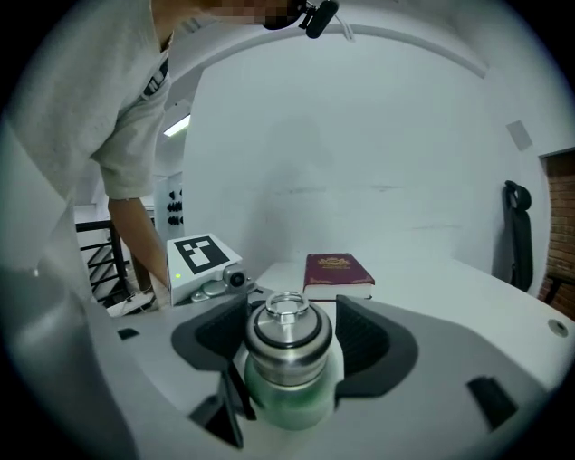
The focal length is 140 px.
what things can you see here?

a bottle, a book, a gripper, a black and white marker, a table, a person

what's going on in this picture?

a gripper with dark fingers is around a metal-topped bottle on a white table, with someone in a light shirt standing to the left.

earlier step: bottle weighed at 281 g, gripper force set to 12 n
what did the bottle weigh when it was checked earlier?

281 g

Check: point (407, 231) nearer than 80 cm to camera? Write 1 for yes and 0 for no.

1

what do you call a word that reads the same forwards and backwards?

a palindrome

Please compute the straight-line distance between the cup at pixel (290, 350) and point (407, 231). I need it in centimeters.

59.9 cm

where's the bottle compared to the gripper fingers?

the bottle is between the two dark gripper fingers.

